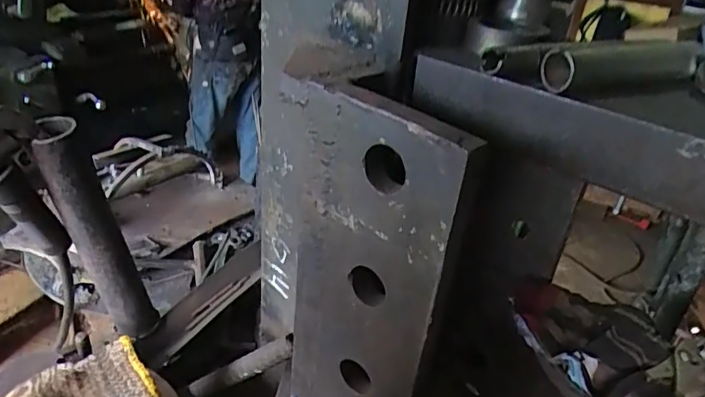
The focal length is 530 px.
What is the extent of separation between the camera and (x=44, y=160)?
49.9 cm

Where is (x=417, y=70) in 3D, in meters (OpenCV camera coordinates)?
(0.047, -0.093, 0.386)

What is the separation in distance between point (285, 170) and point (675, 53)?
32.9cm

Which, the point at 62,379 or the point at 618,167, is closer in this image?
the point at 618,167

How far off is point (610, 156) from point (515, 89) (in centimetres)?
7.2

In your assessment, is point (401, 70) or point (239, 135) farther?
point (239, 135)

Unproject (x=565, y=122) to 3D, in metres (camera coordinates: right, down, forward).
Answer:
(0.132, -0.047, 0.327)

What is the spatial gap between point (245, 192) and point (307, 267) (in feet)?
2.165

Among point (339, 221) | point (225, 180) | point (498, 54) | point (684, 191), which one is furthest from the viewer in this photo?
point (225, 180)

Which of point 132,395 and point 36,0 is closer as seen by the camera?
point 132,395

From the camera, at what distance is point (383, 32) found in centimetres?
37.9

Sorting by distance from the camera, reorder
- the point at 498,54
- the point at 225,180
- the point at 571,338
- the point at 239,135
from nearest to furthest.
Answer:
the point at 498,54 → the point at 571,338 → the point at 225,180 → the point at 239,135

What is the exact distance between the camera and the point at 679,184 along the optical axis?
29.9 cm

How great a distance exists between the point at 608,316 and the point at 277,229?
36.4 cm

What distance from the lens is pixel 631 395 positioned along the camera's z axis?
49.1 cm

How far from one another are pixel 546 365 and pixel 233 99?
5.733 ft

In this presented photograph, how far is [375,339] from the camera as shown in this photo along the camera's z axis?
398 millimetres

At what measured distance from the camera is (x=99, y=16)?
1.921 m

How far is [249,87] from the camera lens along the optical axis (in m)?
1.949

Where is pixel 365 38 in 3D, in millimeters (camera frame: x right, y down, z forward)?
(10, -120, 397)

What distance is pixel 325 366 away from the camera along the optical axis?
1.459ft

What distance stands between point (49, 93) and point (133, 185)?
95.1 cm

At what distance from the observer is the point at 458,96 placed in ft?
1.252
